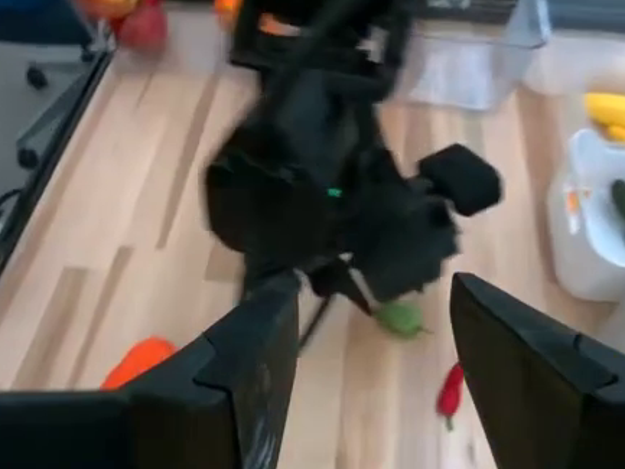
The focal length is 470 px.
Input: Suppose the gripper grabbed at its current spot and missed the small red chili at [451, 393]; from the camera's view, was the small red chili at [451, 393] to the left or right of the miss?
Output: right
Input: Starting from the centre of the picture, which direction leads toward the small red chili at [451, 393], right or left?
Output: right
